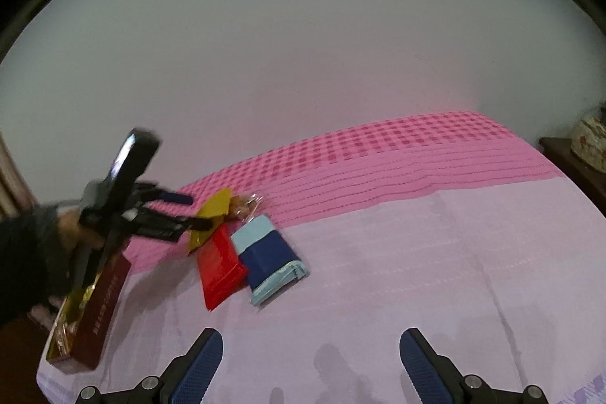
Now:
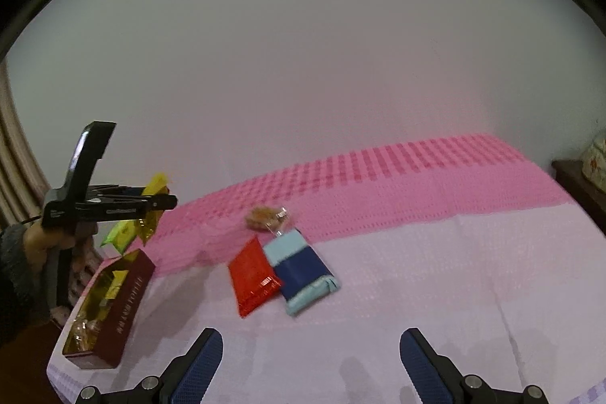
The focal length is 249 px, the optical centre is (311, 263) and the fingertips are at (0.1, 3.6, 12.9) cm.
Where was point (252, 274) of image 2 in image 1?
[219, 264]
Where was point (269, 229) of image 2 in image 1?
[239, 217]
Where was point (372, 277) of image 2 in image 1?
[344, 261]
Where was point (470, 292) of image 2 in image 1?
[455, 272]
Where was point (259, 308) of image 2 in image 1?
[226, 299]
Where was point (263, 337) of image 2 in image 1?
[230, 330]
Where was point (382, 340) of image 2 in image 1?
[356, 329]
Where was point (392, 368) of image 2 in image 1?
[369, 359]
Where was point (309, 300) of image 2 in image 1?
[276, 288]
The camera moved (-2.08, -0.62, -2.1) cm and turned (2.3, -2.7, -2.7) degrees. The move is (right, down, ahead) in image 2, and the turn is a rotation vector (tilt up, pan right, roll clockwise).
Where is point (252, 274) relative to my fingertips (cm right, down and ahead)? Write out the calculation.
Match in image 1: (219, 264)
Lens distortion: too large to triangulate
Estimated depth ~ 28.3 cm
Right of the camera = (x - centre x) * depth / focal length = (252 - 311) * 28.3 / 249 = -6.7 cm
Down from the camera = (y - centre y) * depth / focal length = (274 - 263) * 28.3 / 249 = 1.3 cm
From the fingertips = (right, down, depth) - fingertips = (-6.7, 1.3, 28.3) - (0.1, 3.6, 12.9) = (-6.8, -2.3, 15.4) cm
Would closing now pinch that exact spot? no
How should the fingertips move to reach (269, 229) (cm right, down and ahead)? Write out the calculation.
Match in image 1: (239, 217)
Lens distortion: too large to triangulate
Estimated depth ~ 36.2 cm
Right of the camera = (x - centre x) * depth / focal length = (269 - 311) * 36.2 / 249 = -6.1 cm
Down from the camera = (y - centre y) * depth / focal length = (229 - 263) * 36.2 / 249 = -4.9 cm
From the fingertips = (right, down, depth) - fingertips = (-6.1, -4.9, 36.2) - (0.1, 3.6, 12.9) = (-6.2, -8.5, 23.3) cm
Would closing now pinch that exact spot? no
